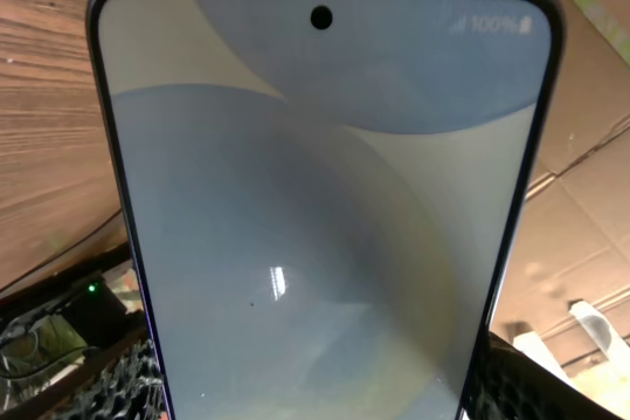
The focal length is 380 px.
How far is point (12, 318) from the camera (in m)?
0.43
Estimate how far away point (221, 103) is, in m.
0.06
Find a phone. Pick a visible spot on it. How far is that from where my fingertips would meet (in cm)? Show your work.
Where the fingertips would meet: at (318, 345), depth ≈ 9.5 cm
Phone: at (325, 124), depth ≈ 6.5 cm
Ahead = object depth - fingertip depth = 6.5 - 9.5 = -3.0 cm
Right of the fingertips ≈ 0.1 cm
Down from the fingertips ≈ -4.9 cm
Distance = √(ahead² + right² + down²) = √((-3.0)² + 0.1² + (-4.9)²) = 5.7 cm
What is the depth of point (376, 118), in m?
0.06
